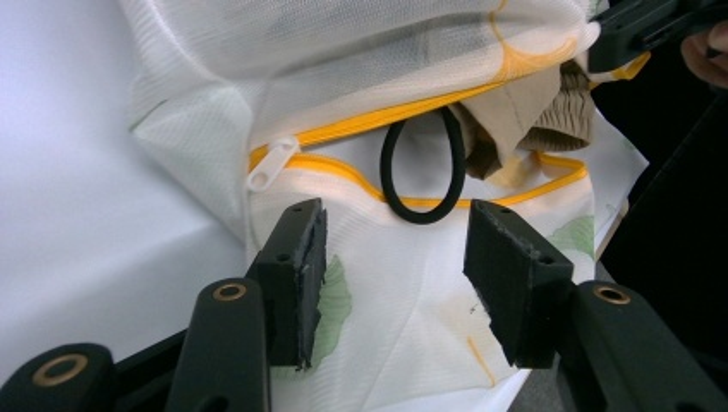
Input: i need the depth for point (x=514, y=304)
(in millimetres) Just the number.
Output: 78
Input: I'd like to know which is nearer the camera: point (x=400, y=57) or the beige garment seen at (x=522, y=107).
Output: point (x=400, y=57)
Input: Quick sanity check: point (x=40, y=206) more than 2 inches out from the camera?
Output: Yes.
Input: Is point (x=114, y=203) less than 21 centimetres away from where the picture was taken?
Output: Yes.
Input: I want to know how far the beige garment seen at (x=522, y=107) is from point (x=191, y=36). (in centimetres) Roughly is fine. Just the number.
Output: 13
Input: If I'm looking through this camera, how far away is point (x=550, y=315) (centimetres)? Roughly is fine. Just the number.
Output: 7
